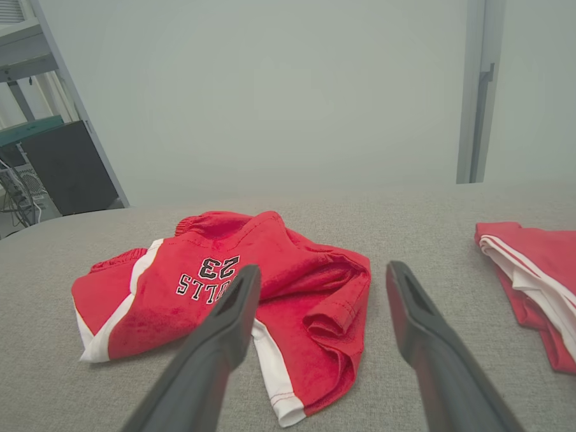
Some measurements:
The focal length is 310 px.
**Question:** Which would the camera see as farther away: the spot at pixel x=533, y=158 or the spot at pixel x=534, y=299?
**Answer:** The spot at pixel x=533, y=158.

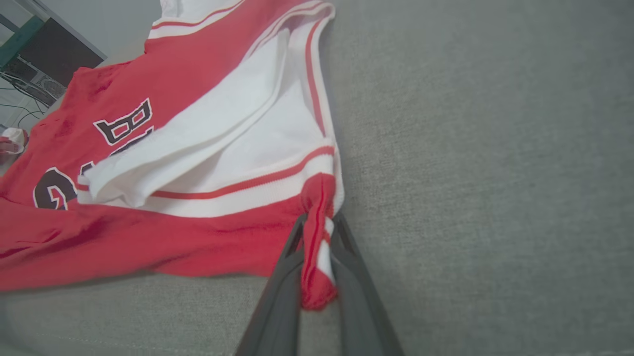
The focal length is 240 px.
**Question:** Which would the camera see as farther away: the spot at pixel x=557, y=144 or the spot at pixel x=168, y=287?
**Answer:** The spot at pixel x=168, y=287.

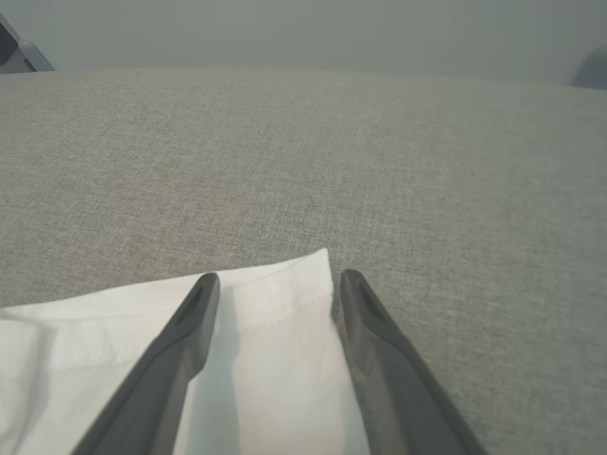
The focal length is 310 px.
**Question:** Which would the camera see as farther away: the spot at pixel x=515, y=412 or the spot at pixel x=129, y=318?
**Answer:** The spot at pixel x=129, y=318.

